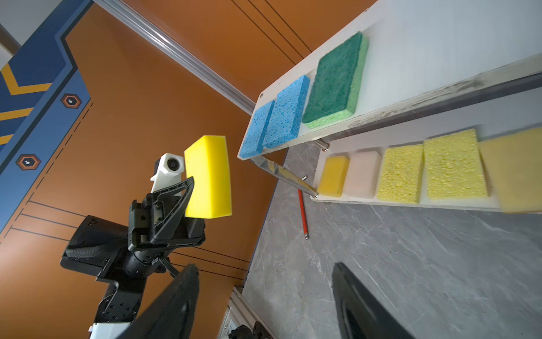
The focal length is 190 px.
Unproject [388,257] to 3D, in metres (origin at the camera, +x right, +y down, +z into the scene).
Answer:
(0.285, 0.201, 0.437)

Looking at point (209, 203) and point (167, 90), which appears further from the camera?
point (167, 90)

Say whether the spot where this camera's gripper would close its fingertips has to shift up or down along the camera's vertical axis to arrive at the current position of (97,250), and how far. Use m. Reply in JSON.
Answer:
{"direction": "down", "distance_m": 0.062}

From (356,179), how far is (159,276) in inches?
29.38

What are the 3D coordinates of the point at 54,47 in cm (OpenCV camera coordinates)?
(-64.1, -33.3, 57.8)

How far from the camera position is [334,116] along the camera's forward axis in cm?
23.9

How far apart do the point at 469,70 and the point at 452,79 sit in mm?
10

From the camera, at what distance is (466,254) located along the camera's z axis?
0.35 m

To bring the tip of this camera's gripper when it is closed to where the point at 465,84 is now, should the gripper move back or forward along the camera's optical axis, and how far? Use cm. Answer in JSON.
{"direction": "forward", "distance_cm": 5.6}

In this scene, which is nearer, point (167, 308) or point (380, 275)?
point (167, 308)

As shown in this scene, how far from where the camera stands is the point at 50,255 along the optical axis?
555 mm

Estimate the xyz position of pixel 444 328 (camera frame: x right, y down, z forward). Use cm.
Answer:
(31.3, 26.7, 33.0)

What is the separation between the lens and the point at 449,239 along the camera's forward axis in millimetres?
371

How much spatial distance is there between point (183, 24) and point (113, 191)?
1.895 feet

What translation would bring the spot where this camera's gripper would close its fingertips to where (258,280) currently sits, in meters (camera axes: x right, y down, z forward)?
(-0.023, 0.375, 0.649)

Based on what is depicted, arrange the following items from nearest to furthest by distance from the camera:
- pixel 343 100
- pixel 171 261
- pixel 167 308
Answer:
pixel 167 308
pixel 343 100
pixel 171 261

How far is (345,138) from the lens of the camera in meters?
0.60

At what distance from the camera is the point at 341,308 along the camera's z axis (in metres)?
0.08

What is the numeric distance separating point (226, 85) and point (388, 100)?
758mm

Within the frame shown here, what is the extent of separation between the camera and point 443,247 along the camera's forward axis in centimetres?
37.3

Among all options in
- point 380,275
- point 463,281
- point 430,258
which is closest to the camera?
point 463,281

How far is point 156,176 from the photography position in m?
0.31

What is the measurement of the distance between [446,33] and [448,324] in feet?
1.41

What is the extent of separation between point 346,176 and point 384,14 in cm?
34.0

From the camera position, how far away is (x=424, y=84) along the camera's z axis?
0.565 ft

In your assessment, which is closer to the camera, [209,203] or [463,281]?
[209,203]

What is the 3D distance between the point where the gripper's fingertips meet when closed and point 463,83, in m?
0.20
